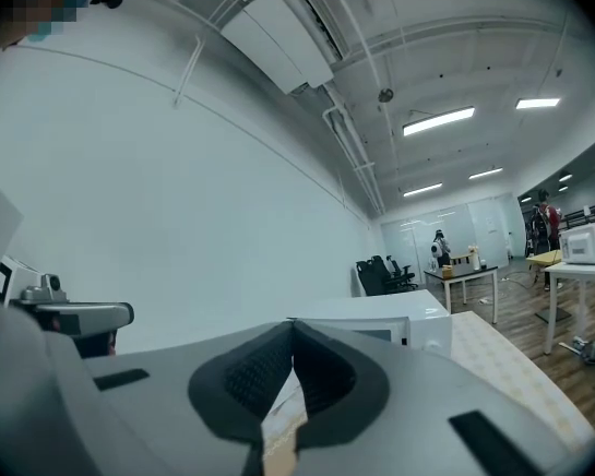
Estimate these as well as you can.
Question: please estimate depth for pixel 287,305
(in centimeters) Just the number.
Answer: 98.8

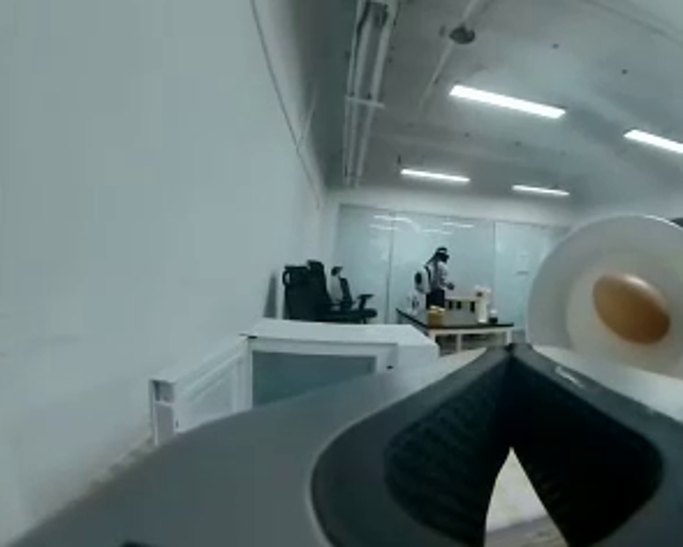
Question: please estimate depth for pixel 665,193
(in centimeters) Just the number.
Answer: 397.0

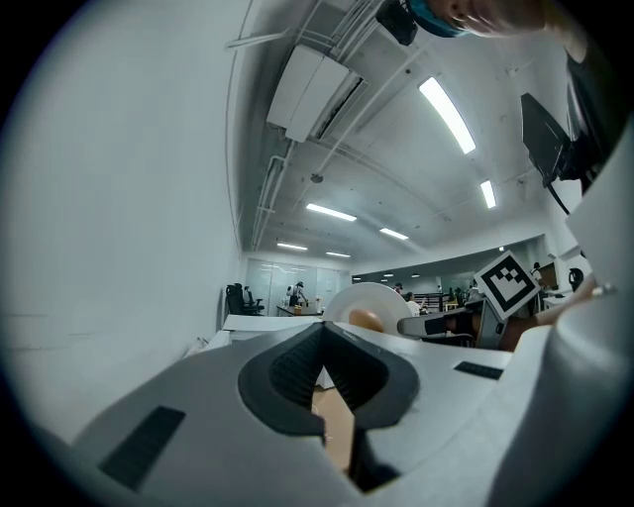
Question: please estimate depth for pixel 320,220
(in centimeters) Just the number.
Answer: 505.1

